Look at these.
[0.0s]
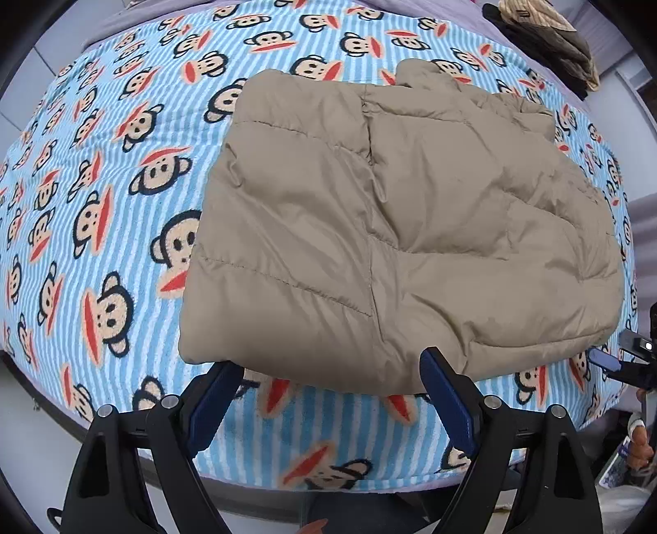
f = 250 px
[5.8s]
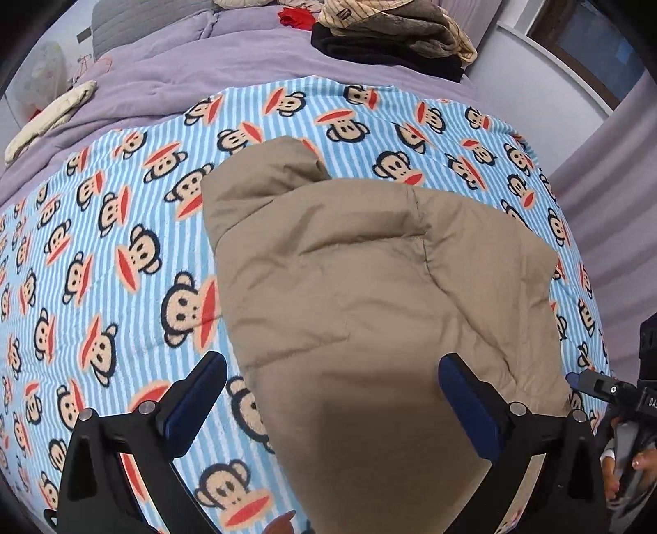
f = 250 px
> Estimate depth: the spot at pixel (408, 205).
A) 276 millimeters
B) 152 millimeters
B) 152 millimeters
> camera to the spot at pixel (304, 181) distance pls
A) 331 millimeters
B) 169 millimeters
B) 169 millimeters
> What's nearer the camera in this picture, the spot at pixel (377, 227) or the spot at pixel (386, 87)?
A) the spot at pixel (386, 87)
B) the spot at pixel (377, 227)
B) the spot at pixel (377, 227)
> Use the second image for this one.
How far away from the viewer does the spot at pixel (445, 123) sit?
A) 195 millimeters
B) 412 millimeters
B) 412 millimeters
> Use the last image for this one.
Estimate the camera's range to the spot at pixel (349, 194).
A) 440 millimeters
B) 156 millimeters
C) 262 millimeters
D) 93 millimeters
B) 156 millimeters
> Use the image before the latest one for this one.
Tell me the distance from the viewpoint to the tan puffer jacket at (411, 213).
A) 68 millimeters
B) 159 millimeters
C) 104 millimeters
B) 159 millimeters
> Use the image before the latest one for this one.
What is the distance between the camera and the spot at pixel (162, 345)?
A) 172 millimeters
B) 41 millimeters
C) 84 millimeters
A) 172 millimeters
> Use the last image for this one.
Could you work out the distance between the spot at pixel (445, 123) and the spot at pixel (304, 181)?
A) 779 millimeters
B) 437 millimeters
B) 437 millimeters
